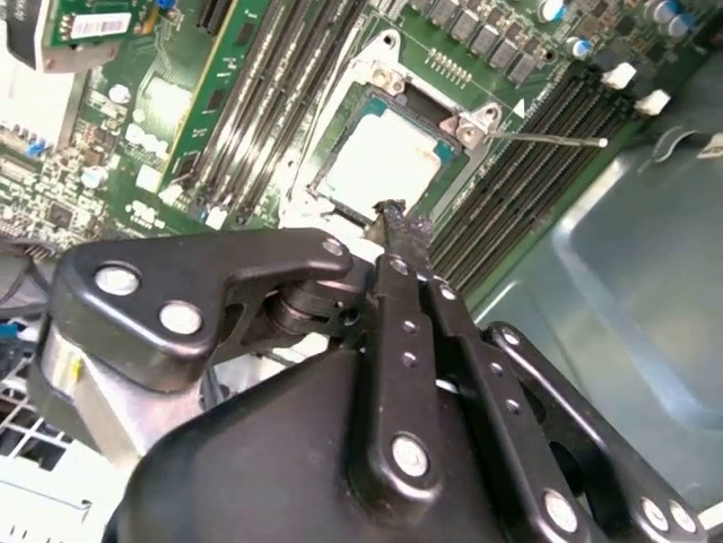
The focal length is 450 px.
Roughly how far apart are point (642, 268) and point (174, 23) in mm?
216

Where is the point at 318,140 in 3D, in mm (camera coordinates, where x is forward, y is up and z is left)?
(211, 60, 20)

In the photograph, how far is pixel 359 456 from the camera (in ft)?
0.201

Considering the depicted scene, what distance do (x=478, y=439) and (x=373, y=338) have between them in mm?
26

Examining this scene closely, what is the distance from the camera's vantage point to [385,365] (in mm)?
77

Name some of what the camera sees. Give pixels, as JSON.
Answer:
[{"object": "thin wire locking lever", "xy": [552, 138]}]

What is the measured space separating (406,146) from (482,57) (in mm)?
49

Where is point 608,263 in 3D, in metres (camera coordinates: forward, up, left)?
(0.191, 0.003, -0.107)

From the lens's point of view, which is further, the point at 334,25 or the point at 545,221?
the point at 545,221

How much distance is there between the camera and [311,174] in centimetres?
21.8

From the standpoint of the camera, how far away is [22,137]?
21.5 centimetres

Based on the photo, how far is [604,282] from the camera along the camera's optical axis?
7.36 inches

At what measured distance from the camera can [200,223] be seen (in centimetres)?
23.7

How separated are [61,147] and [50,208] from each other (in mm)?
40

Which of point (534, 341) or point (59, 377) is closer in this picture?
point (59, 377)

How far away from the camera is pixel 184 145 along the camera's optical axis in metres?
0.190

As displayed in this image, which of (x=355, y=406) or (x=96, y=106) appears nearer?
(x=355, y=406)

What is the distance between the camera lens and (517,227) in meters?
0.230
